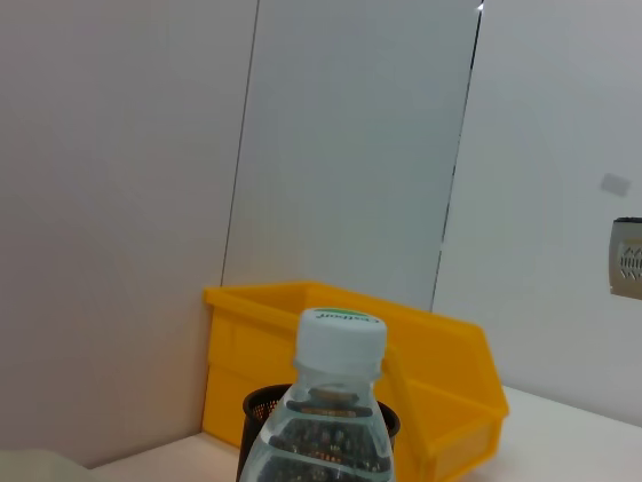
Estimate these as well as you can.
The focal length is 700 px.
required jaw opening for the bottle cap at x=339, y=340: 3.0 cm.
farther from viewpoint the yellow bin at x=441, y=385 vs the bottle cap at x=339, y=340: The yellow bin.
